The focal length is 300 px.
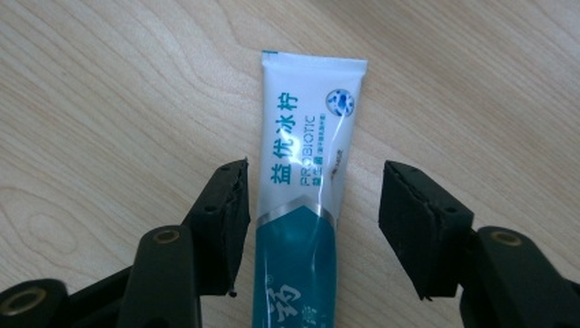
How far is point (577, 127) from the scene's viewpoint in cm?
14.0

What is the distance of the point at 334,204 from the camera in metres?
0.120

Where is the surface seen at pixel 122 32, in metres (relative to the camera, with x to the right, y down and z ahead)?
(-0.077, -0.061, 0.137)

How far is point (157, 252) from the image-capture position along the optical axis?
2.46 inches

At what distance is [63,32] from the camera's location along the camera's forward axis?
5.35 inches

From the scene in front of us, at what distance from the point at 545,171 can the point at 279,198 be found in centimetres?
12.6

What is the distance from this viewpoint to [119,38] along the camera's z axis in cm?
13.6

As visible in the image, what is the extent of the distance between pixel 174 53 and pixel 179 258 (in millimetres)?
108

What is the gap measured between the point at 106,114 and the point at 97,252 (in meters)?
0.062

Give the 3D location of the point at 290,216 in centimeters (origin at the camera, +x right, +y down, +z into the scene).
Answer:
(0.0, 2.0, 11.4)

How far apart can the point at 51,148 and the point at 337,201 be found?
12.9cm

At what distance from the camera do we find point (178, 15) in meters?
0.138

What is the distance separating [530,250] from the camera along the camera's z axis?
0.202ft

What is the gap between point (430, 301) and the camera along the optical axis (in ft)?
0.433

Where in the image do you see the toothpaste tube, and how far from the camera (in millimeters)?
(308, 178), 116 millimeters
